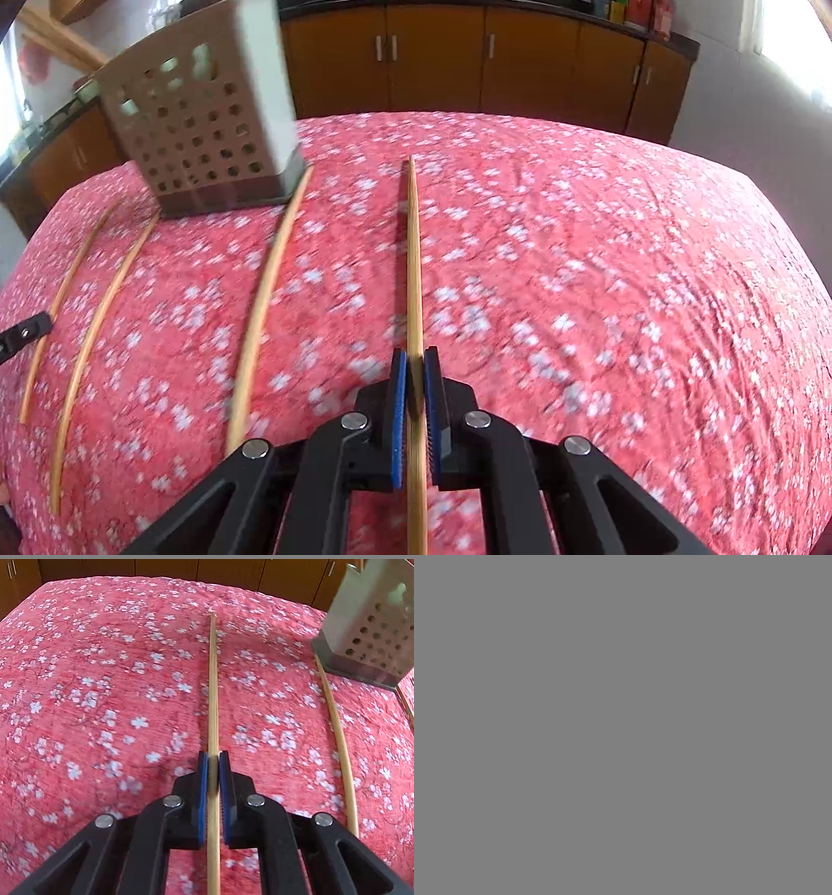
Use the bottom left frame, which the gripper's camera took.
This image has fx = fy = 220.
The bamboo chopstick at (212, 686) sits 6.5 inches from the camera.
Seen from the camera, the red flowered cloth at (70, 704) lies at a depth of 5.6 inches.
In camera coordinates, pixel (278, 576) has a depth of 40.6 inches.
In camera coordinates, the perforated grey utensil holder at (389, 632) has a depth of 5.6 inches.
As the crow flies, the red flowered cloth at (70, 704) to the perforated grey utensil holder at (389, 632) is 11.4 inches.
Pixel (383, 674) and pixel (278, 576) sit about 47.2 inches from each other.
